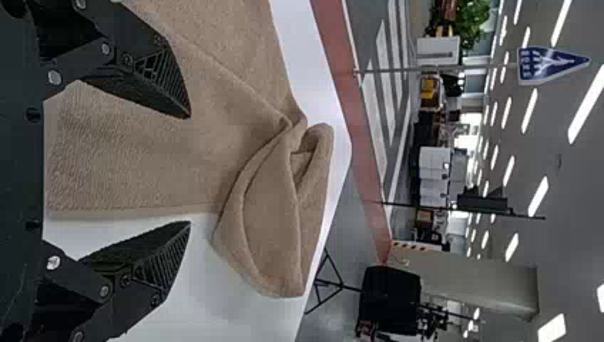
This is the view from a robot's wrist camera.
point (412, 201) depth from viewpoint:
883 cm
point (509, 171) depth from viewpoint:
724 cm
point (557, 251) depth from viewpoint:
446 cm
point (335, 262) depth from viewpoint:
349 cm
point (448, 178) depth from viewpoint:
827 cm
